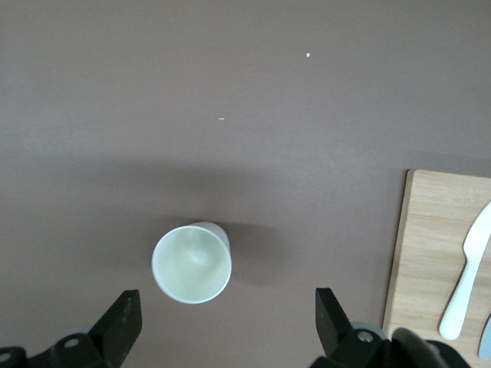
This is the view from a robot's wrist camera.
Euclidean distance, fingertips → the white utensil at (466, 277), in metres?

0.315 metres.

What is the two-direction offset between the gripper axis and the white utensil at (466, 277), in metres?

Right: 0.262 metres / down: 0.065 metres.

